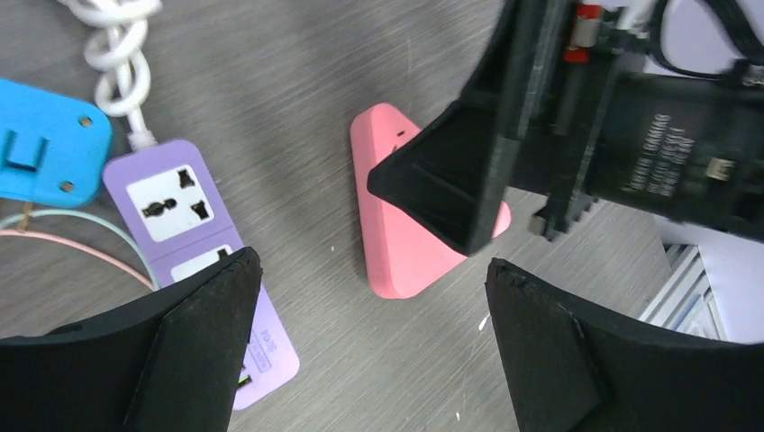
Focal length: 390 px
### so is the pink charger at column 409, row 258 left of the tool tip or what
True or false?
False.

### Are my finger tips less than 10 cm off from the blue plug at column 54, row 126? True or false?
False.

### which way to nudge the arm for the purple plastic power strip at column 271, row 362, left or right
Left.

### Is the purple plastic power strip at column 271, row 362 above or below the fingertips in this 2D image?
Below.

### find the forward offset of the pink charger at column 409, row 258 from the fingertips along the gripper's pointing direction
6.6 cm.

